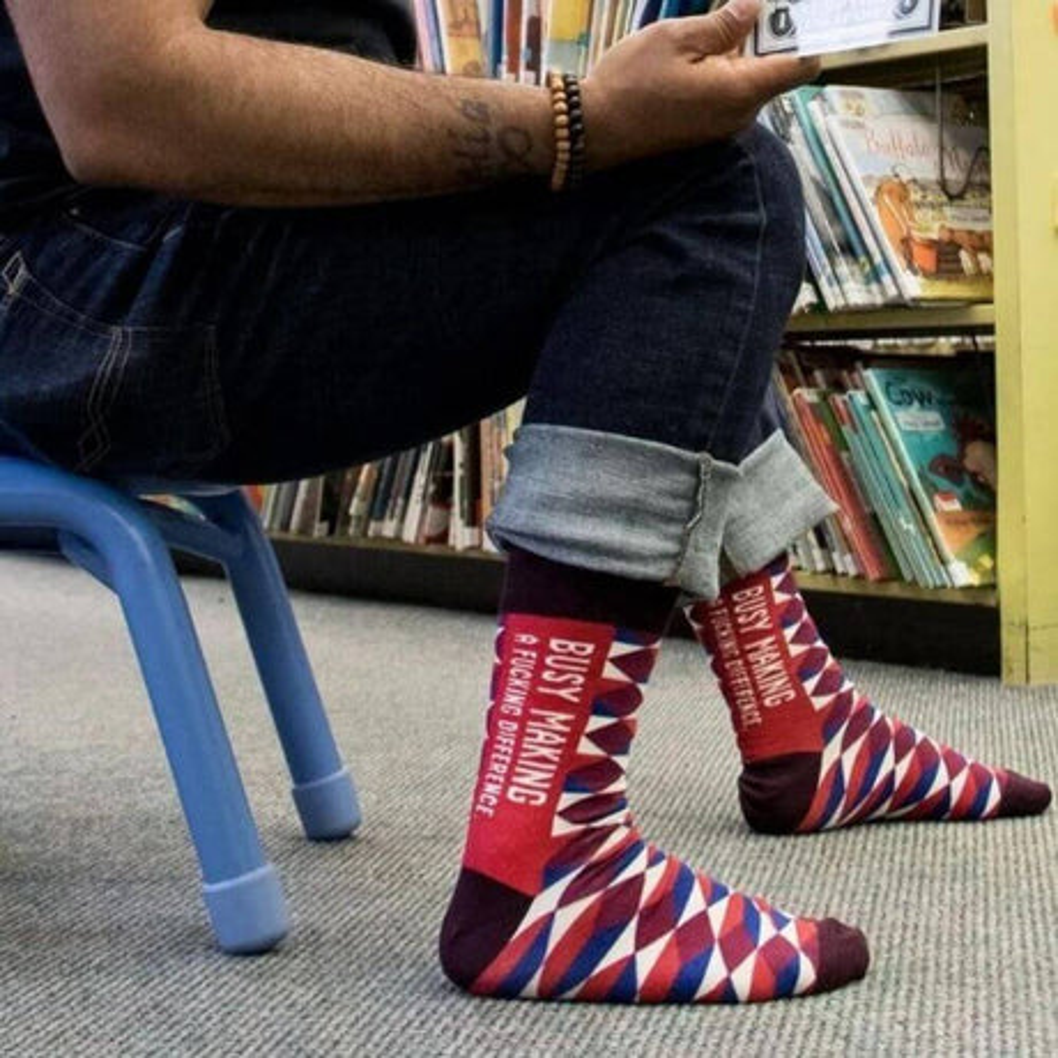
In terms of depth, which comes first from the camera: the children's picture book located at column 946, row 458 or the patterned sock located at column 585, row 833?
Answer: the patterned sock
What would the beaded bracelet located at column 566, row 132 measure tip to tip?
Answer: ~0.07 metres
